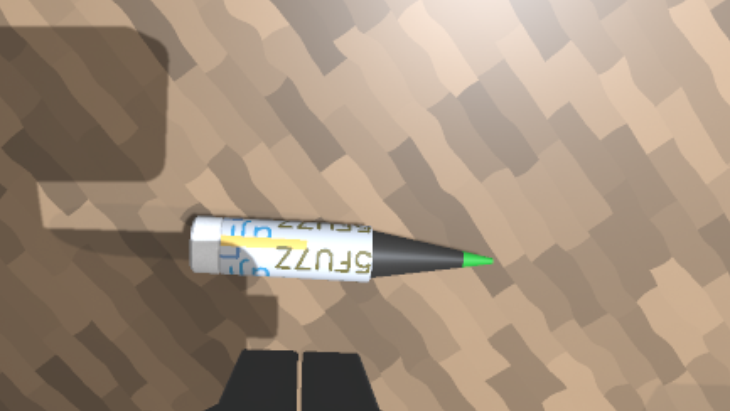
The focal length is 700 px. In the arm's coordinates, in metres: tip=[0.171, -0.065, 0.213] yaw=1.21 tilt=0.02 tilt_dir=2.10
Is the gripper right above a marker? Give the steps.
Marker: at (314, 250)
Going straight down, the gripper lands at: (301, 203)
Error right in the picture ~ 0.005 m
Error up in the picture ~ -0.010 m
Picture right, in the arm's axes = (cos(yaw), sin(yaw)) = (cos(1.21), sin(1.21)) = (0.353, 0.936)
Picture up, in the arm's axes = (-sin(yaw), cos(yaw)) = (-0.936, 0.353)
Move = error right * picture right + error up * picture up = 0.005 * (0.353, 0.936) + (-0.010) * (-0.936, 0.353) = (0.011, 0.001) m
Goal = tip + move = (0.171, -0.065) + (0.011, 0.001) = (0.182, -0.064) m
Length of the move = sqrt(0.011**2 + 0.001**2) = 0.011 m
Lined up (within 0.02 m)? 0.011 < 0.02, so yes
